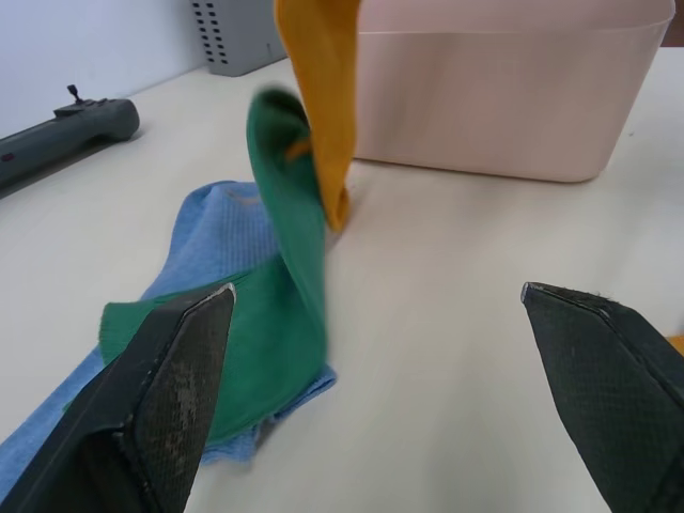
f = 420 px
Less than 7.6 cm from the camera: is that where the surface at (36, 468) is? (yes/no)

yes

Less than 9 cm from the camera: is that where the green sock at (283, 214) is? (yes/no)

no

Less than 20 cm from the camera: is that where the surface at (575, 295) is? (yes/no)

yes

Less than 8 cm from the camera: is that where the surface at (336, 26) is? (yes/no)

no

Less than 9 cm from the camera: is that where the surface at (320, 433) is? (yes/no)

no

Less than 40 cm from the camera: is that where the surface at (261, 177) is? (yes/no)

yes

